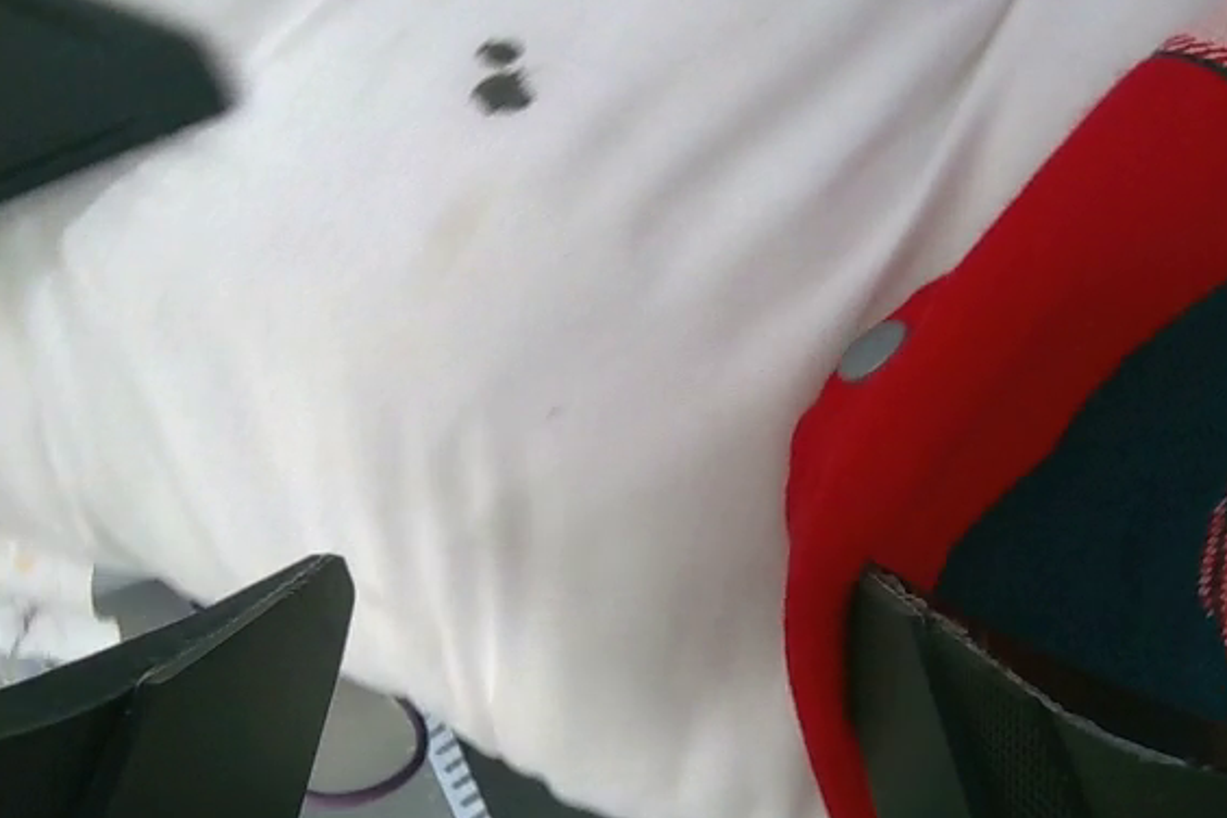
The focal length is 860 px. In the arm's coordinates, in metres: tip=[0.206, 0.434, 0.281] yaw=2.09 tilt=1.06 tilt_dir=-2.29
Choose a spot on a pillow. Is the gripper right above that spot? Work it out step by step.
Pillow: pixel (512, 346)
Spot straight below the gripper: (635, 576)
Offset right in the picture ≈ -0.014 m
Offset up in the picture ≈ 0.042 m
Picture right, in the arm's axes = (cos(yaw), sin(yaw)) = (cos(2.09), sin(2.09)) = (-0.496, 0.868)
Picture up, in the arm's axes = (-sin(yaw), cos(yaw)) = (-0.868, -0.496)
Move = offset right * picture right + offset up * picture up = -0.014 * (-0.496, 0.868) + 0.042 * (-0.868, -0.496) = (-0.030, -0.033) m
New position = tip + move = (0.206, 0.434) + (-0.030, -0.033) = (0.176, 0.401) m
Distance to move = sqrt((-0.030)^2 + (-0.033)^2) = 0.045 m
Lined up (within 0.02 m)? 0.045 >= 0.02, so no
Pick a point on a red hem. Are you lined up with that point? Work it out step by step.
Red hem: pixel (1034, 390)
Spot straight below the gripper: (635, 576)
Offset right in the picture ≈ 0.071 m
Offset up in the picture ≈ 0.029 m
Picture right, in the arm's axes = (cos(yaw), sin(yaw)) = (cos(2.09), sin(2.09)) = (-0.496, 0.868)
Picture up, in the arm's axes = (-sin(yaw), cos(yaw)) = (-0.868, -0.496)
Move = offset right * picture right + offset up * picture up = 0.071 * (-0.496, 0.868) + 0.029 * (-0.868, -0.496) = (-0.060, 0.047) m
New position = tip + move = (0.206, 0.434) + (-0.060, 0.047) = (0.146, 0.481) m
Distance to move = sqrt((-0.060)^2 + 0.047^2) = 0.076 m
Lined up (within 0.02 m)? 0.076 >= 0.02, so no
